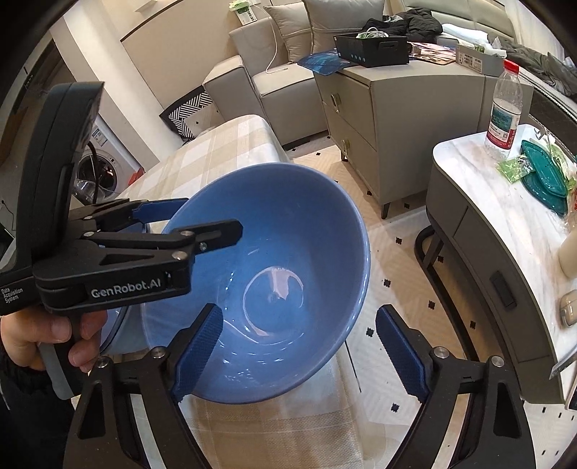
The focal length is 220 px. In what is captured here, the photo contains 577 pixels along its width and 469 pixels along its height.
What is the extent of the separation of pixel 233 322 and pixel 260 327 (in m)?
0.03

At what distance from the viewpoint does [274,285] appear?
0.19 m

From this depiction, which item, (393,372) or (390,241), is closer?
(393,372)

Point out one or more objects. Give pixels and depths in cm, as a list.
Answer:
- bowl (288, 231): 18.5 cm

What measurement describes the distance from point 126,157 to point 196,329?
144.0cm

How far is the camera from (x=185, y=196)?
1.114 ft

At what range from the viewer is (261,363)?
137 mm

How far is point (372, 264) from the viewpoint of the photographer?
0.65 metres

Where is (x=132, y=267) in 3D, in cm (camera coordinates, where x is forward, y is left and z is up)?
(7.7, 7.3, -0.8)

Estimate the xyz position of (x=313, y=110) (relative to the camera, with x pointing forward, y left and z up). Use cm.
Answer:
(88.5, -6.7, 64.6)

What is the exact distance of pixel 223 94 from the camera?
713mm

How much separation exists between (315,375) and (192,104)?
1.80 m

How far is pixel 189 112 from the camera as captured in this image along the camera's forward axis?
4.224ft

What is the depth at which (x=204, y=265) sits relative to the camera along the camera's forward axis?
184 millimetres

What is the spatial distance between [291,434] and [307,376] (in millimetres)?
109

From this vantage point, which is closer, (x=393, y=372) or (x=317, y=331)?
(x=317, y=331)

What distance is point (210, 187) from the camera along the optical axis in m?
0.18

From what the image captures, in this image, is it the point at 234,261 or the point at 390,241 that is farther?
the point at 390,241
